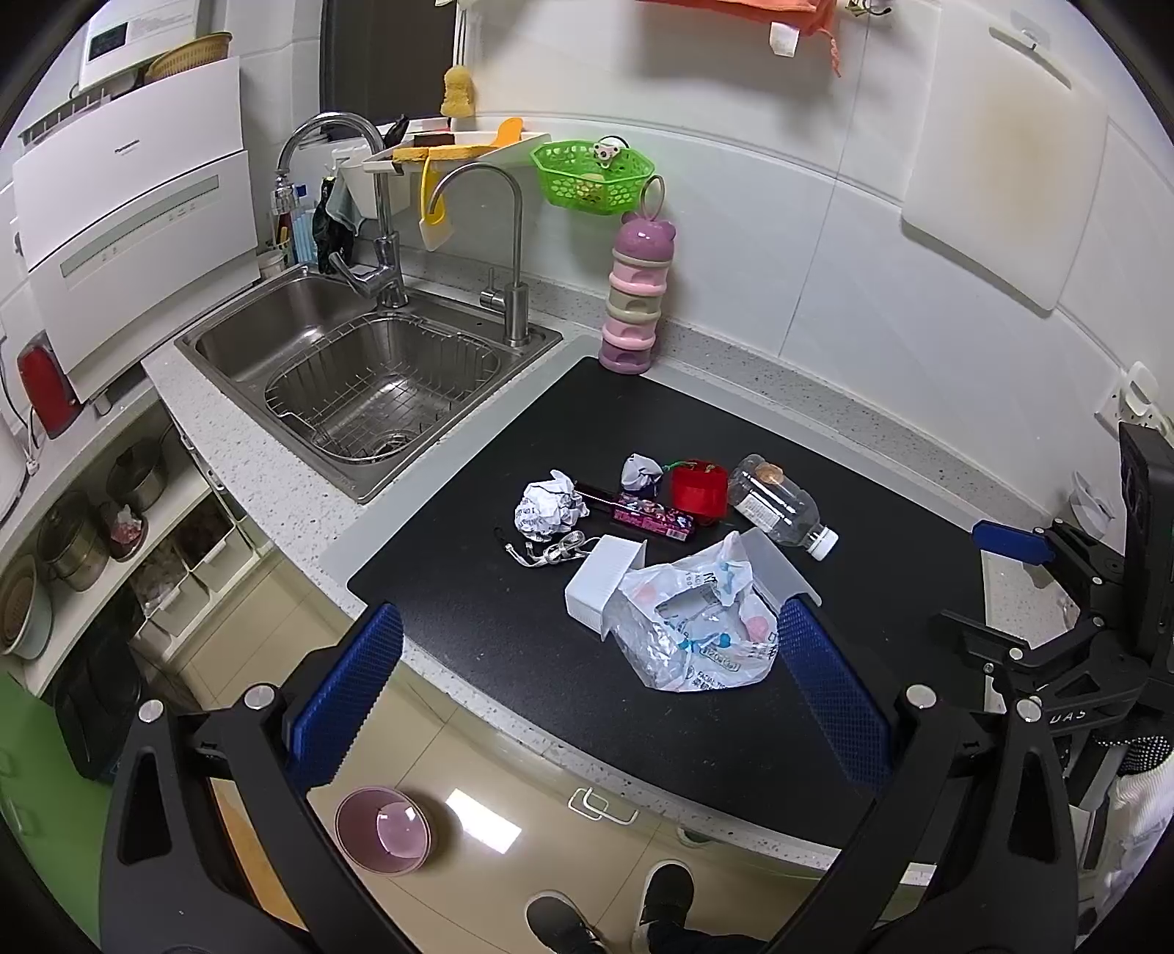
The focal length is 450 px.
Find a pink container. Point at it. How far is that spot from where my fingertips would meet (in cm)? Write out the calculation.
Where the fingertips would meet: pixel (584, 593), depth ≈ 13.1 cm
Pink container: pixel (621, 336), depth ≈ 58.0 cm
Ahead = object depth - fingertip depth = 58.0 - 13.1 = 44.9 cm
Right of the fingertips ≈ 4.9 cm
Down from the fingertips ≈ -22.0 cm
Distance = √(ahead² + right² + down²) = √(44.9² + 4.9² + (-22.0)²) = 50.2 cm
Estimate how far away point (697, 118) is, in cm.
41.7
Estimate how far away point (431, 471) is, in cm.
46.5
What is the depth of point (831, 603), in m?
0.392
